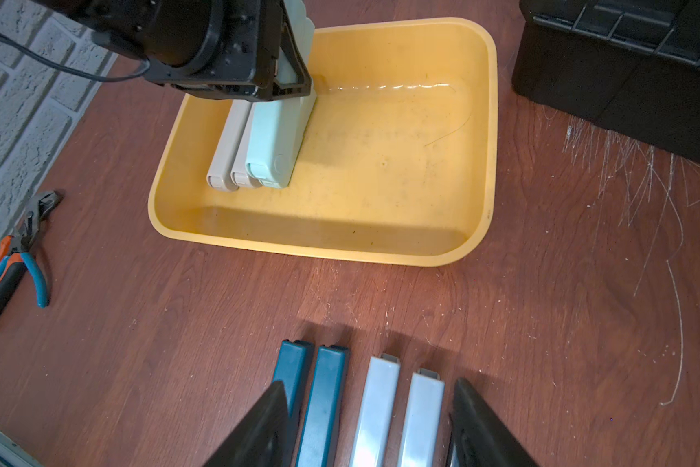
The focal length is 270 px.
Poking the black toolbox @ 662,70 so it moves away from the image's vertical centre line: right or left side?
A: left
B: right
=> A
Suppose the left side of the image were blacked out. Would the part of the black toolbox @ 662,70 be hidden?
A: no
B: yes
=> A
